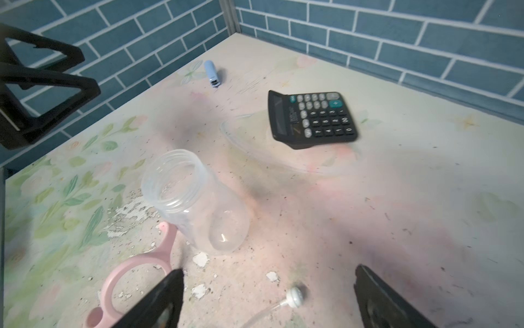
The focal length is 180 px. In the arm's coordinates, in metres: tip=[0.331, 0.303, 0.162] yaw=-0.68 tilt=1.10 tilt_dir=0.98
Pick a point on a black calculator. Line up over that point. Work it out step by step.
Black calculator: at (310, 119)
Going straight down, the gripper lands at: (285, 296)
Error right in the picture ~ 0.059 m
Error up in the picture ~ 0.246 m
Picture right, in the arm's axes = (cos(yaw), sin(yaw)) = (cos(-0.68), sin(-0.68)) = (0.778, -0.629)
Picture up, in the arm's axes = (-sin(yaw), cos(yaw)) = (0.629, 0.778)
Move = error right * picture right + error up * picture up = 0.059 * (0.778, -0.629) + 0.246 * (0.629, 0.778) = (0.201, 0.154) m
Goal = tip + move = (0.331, 0.303) + (0.201, 0.154) = (0.532, 0.457) m
Length of the move = sqrt(0.201**2 + 0.154**2) = 0.253 m
Lined up before the move (within 0.02 m)? 0.253 >= 0.02, so no
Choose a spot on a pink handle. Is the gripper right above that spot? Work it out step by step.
Pink handle: at (106, 318)
Going straight down, the gripper lands at: (285, 296)
Error right in the picture ~ -0.190 m
Error up in the picture ~ -0.021 m
Picture right, in the arm's axes = (cos(yaw), sin(yaw)) = (cos(-0.68), sin(-0.68)) = (0.778, -0.629)
Picture up, in the arm's axes = (-sin(yaw), cos(yaw)) = (0.629, 0.778)
Move = error right * picture right + error up * picture up = -0.190 * (0.778, -0.629) + (-0.021) * (0.629, 0.778) = (-0.161, 0.103) m
Goal = tip + move = (0.331, 0.303) + (-0.161, 0.103) = (0.170, 0.406) m
Length of the move = sqrt((-0.161)**2 + 0.103**2) = 0.191 m
Lined up (within 0.02 m)? 0.191 >= 0.02, so no
